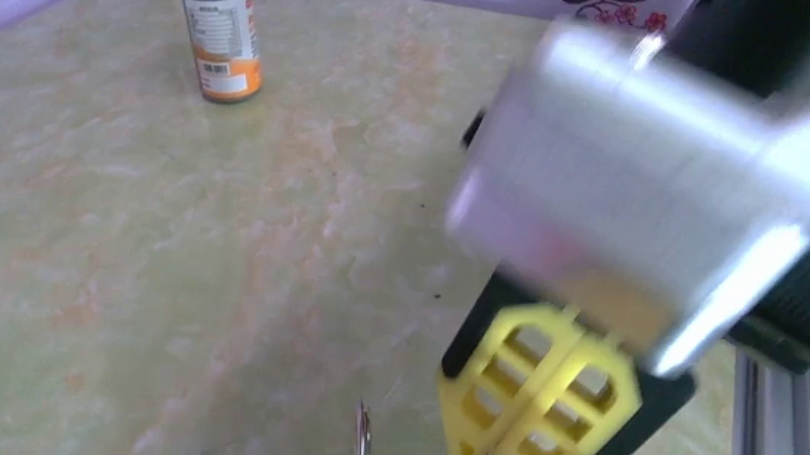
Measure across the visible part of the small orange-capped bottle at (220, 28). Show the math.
True size ≈ 5.1 cm
Opposite edges: (190, 34), (254, 22)
Size in the image = √((254 − 190)² + (34 − 22)²) = 65 px
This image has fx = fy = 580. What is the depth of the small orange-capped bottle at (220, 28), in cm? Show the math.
Distance = focal length × true size ÷ size in the image = 580 × 5.1 ÷ 65 = 45.5 cm
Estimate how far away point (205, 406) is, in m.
0.293
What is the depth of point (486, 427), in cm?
15.8
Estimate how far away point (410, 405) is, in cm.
29.2
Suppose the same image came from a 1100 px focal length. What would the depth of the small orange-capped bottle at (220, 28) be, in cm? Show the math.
Distance = focal length × true size ÷ size in the image = 1100 × 5.1 ÷ 65 = 86.3 cm
